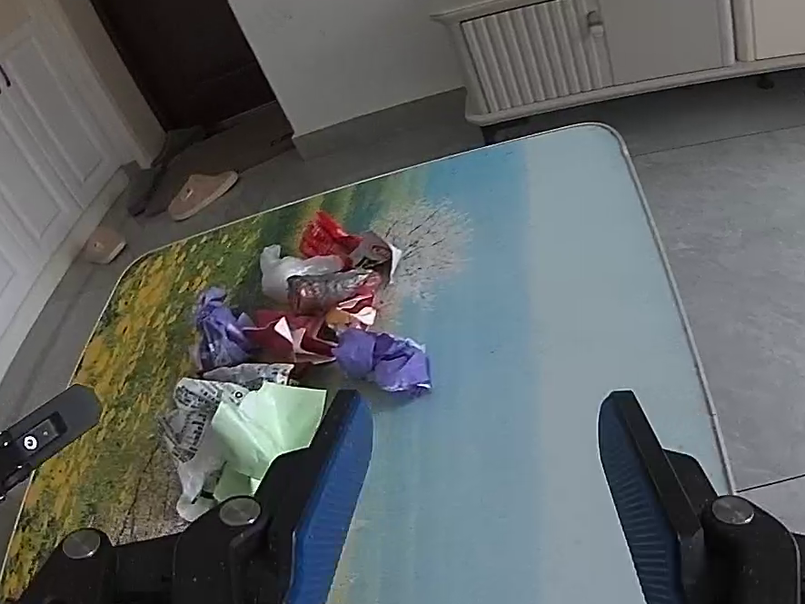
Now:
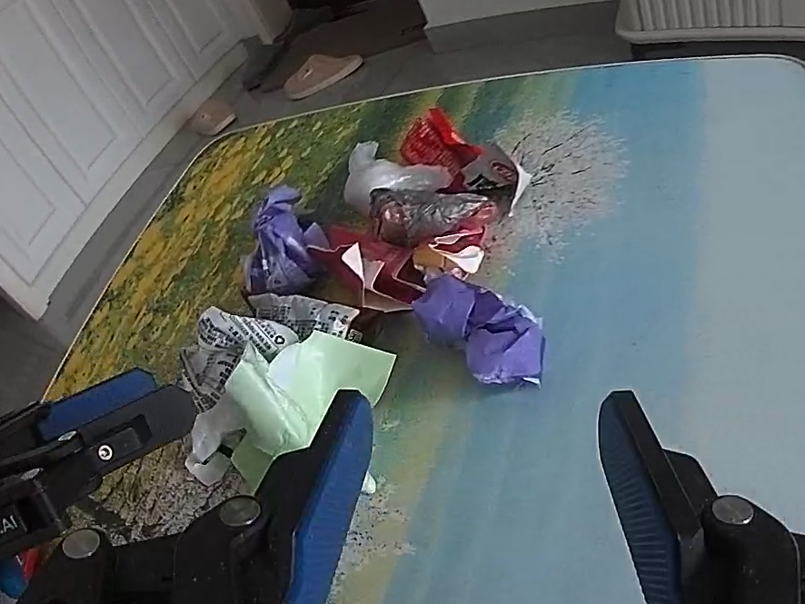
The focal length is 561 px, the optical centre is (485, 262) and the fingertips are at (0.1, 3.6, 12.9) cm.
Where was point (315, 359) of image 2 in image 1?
[269, 401]
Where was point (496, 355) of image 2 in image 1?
[395, 372]
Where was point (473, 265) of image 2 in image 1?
[370, 320]
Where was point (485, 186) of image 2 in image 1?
[369, 264]
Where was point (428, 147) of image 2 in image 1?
[320, 243]
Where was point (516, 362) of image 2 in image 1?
[410, 375]
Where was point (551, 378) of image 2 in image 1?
[438, 384]
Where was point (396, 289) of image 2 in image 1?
[316, 346]
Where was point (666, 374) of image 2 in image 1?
[518, 372]
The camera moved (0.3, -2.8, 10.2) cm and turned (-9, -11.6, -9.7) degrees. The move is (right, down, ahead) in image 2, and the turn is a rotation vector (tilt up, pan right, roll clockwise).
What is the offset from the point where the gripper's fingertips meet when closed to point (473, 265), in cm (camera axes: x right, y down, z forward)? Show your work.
In image 1: (370, 320)
Lens distortion: small
With the camera's turn undone = (370, 320) rotated by (9, 11.6, 9.7) degrees = (484, 221)
Shift in y = 221 − 265 = -44 px
Pixels from centre = 221 − 262 = -41 px
Depth = (focal length × move down − pixels from centre × move ahead) ÷ shift = (561 × (-2.8) − (-41) × 10.2) ÷ (-44) = (-1570.8 − (-418.2)) ÷ (-44) = -1152.6 ÷ (-44) = 26.2 cm
Right of the camera = (x − centre x) × depth ÷ focal length = (473 − 485) × 26.2 ÷ 561 = -0.6 cm
Down from the camera = (y − centre y) × depth ÷ focal length = (265 − 262) × 26.2 ÷ 561 = 0.1 cm
Offset = (right, down, depth) − fingertips = (-0.6, 0.1, 26.2) − (0.1, 3.6, 12.9) = (-0.7, -3.5, 13.3) cm
If I closed now, would that point be between the fingertips? no
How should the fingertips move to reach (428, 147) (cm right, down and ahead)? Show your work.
In image 1: (320, 243)
Lens distortion: too large to triangulate
Depth by eye ≈ 35.1 cm
Right of the camera ≈ -3.7 cm
Down from the camera ≈ -7.4 cm
Offset = (right, down, depth) − fingertips = (-3.7, -7.4, 35.1) − (0.1, 3.6, 12.9) = (-3.8, -11.0, 22.2) cm
If I closed now, would that point be between the fingertips? no
